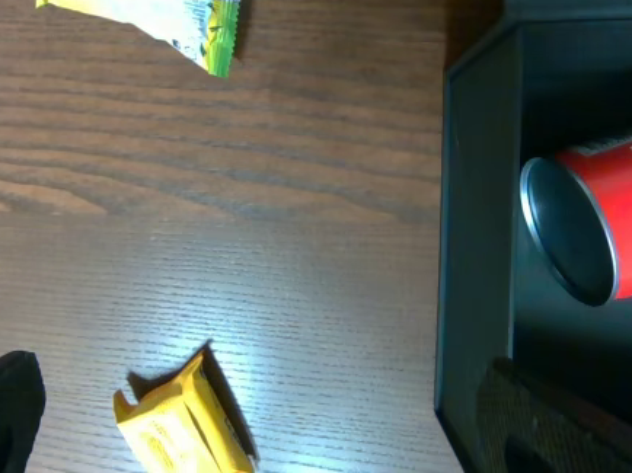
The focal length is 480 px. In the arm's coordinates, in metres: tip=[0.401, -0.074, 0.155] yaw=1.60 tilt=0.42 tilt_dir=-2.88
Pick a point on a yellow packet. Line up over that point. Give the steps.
Yellow packet: at (175, 428)
Spot straight below the gripper: (285, 259)
Offset right in the picture ≈ -0.055 m
Offset up in the picture ≈ -0.085 m
Picture right, in the arm's axes = (cos(yaw), sin(yaw)) = (cos(1.60), sin(1.60)) = (-0.029, 1.000)
Picture up, in the arm's axes = (-sin(yaw), cos(yaw)) = (-1.000, -0.029)
Move = offset right × picture right + offset up × picture up = -0.055 × (-0.029, 1.000) + (-0.085) × (-1.000, -0.029) = (0.087, -0.053) m
New position = tip + move = (0.401, -0.074) + (0.087, -0.053) = (0.488, -0.127) m
Length of the move = √(0.087² + (-0.053)²) = 0.102 m
Lined up before the move (within 0.02 m)? 0.102 ≥ 0.02, so no
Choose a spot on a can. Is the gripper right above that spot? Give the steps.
Can: at (619, 197)
Spot straight below the gripper: (285, 259)
Offset right in the picture ≈ 0.126 m
Offset up in the picture ≈ 0.037 m
Picture right, in the arm's axes = (cos(yaw), sin(yaw)) = (cos(1.60), sin(1.60)) = (-0.029, 1.000)
Picture up, in the arm's axes = (-sin(yaw), cos(yaw)) = (-1.000, -0.029)
Move = offset right × picture right + offset up × picture up = 0.126 × (-0.029, 1.000) + 0.037 × (-1.000, -0.029) = (-0.041, 0.125) m
New position = tip + move = (0.401, -0.074) + (-0.041, 0.125) = (0.360, 0.051) m
Length of the move = √((-0.041)² + 0.125²) = 0.132 m
Lined up (within 0.02 m)? 0.132 ≥ 0.02, so no
